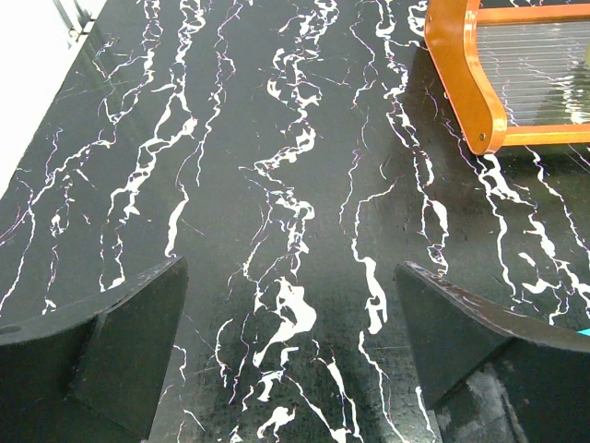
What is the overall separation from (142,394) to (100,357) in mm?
31

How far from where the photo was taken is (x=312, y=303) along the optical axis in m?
0.231

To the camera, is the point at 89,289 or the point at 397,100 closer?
the point at 89,289

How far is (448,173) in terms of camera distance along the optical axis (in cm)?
28.5

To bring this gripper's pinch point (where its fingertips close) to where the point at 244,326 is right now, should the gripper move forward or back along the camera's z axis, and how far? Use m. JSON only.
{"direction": "forward", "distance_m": 0.076}

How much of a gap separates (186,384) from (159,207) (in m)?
0.132

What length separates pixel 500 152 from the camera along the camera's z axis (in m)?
0.295

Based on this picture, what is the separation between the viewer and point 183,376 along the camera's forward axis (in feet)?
0.688

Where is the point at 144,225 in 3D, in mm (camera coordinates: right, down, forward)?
(-113, 1, 266)

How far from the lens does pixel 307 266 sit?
0.805 ft

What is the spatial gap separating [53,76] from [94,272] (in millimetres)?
248

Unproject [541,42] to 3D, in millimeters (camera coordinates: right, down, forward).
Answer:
(251, -186, 364)

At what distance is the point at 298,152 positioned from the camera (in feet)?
0.986

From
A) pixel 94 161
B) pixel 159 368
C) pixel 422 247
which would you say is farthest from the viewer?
pixel 94 161

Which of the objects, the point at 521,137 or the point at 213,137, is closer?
the point at 521,137

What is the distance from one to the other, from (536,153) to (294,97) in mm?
214

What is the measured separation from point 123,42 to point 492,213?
407mm

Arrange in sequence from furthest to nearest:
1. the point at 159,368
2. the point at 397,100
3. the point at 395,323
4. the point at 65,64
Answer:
the point at 65,64 > the point at 397,100 > the point at 395,323 > the point at 159,368

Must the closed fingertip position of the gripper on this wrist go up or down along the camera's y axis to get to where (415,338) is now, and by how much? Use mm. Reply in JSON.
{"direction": "down", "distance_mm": 21}

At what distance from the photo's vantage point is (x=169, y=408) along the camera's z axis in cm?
20.1

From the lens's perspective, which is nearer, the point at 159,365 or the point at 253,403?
the point at 159,365

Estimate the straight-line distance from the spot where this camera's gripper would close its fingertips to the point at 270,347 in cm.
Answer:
8.9

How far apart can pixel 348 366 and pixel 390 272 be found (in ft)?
0.224

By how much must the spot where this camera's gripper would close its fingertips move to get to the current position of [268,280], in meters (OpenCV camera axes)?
(-0.017, 0.018, 0.092)

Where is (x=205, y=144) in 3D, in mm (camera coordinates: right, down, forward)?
(-78, -69, 308)

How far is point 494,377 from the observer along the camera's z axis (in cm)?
7.9

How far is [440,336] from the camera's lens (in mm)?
107
